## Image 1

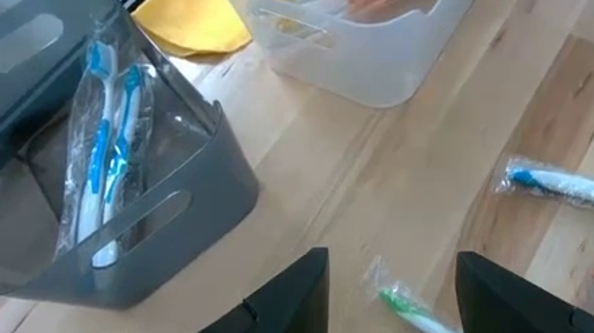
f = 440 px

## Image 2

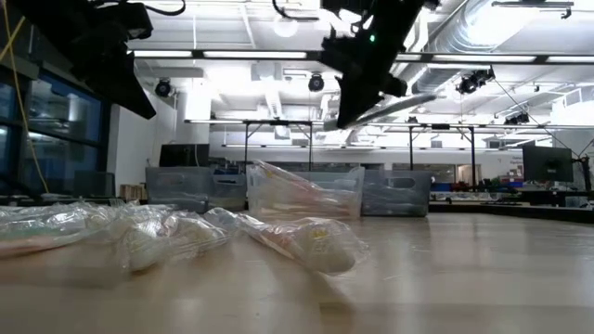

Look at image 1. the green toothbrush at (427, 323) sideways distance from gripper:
29 millimetres right
